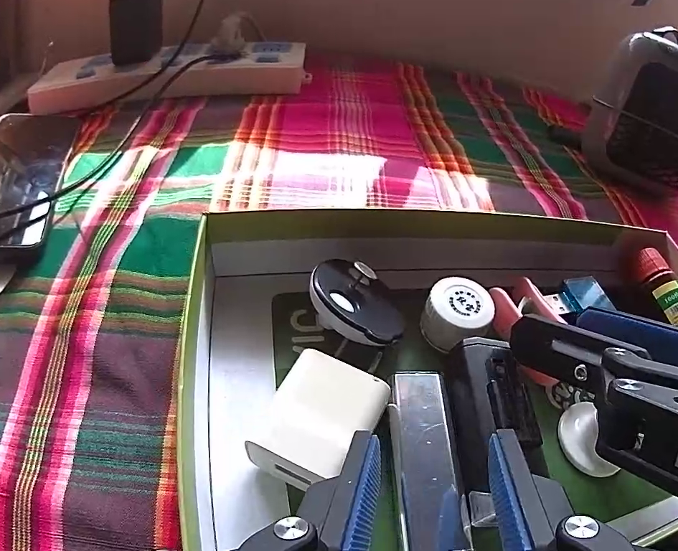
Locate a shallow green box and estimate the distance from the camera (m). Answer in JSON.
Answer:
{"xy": [194, 359], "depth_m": 0.137}

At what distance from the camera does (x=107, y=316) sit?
173 mm

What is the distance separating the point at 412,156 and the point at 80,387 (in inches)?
9.44

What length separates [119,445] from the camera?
0.14 metres

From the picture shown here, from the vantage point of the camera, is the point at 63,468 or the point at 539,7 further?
the point at 539,7

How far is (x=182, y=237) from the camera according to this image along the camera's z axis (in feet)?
0.69

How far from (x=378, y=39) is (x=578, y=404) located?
1.367 feet

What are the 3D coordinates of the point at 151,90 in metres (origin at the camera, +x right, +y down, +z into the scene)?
(-0.162, -0.155, 0.325)

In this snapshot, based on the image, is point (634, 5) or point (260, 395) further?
point (634, 5)

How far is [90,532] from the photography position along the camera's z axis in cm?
11.3

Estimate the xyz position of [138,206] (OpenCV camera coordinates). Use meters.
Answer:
(-0.113, -0.040, 0.227)

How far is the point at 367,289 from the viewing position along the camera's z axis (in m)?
0.17

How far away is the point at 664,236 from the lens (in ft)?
0.67

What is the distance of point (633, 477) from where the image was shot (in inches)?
5.35

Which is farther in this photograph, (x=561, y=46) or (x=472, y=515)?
(x=561, y=46)

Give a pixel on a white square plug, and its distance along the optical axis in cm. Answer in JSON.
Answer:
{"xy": [324, 416], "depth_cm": 12.9}

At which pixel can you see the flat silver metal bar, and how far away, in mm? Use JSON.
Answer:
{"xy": [427, 474], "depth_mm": 126}

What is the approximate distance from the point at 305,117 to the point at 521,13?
0.28 m

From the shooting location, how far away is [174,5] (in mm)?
390

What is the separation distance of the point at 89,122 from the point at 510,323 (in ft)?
1.10
